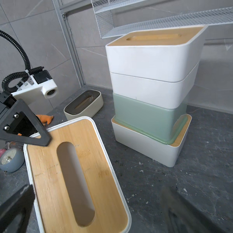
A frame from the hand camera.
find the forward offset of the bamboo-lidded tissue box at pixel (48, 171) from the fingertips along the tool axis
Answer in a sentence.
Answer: Measured along the approach axis, the fingertips are short of the bamboo-lidded tissue box at pixel (48, 171) by 7.9 centimetres.
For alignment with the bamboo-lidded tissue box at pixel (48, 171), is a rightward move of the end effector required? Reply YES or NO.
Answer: NO
